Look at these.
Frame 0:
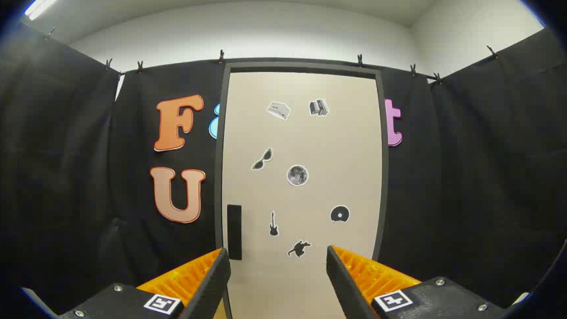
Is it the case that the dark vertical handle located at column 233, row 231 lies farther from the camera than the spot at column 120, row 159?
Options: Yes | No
No
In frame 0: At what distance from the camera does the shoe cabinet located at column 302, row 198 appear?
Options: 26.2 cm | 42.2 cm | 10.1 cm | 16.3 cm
42.2 cm
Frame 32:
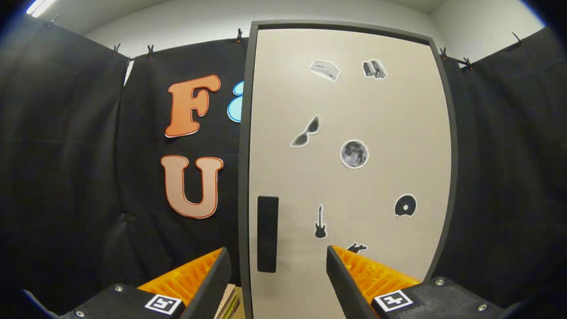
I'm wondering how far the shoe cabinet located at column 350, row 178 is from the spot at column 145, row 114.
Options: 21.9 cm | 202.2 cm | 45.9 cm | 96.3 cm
96.3 cm
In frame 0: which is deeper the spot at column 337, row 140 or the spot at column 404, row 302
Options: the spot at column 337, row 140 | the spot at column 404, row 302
the spot at column 337, row 140
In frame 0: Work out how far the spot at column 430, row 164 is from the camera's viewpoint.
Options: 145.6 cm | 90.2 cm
90.2 cm
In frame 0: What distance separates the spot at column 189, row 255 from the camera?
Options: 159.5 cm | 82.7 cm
82.7 cm
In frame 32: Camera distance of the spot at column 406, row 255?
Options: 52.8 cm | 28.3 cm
28.3 cm
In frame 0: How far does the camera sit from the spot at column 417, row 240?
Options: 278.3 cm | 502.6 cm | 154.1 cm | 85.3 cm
85.3 cm
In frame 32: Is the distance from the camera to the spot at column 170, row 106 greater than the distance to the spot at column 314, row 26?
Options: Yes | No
Yes
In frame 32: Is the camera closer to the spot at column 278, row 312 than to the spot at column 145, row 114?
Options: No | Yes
Yes
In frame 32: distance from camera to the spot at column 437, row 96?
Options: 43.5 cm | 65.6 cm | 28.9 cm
28.9 cm
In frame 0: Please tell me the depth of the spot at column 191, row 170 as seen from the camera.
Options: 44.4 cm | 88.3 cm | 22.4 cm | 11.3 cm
88.3 cm
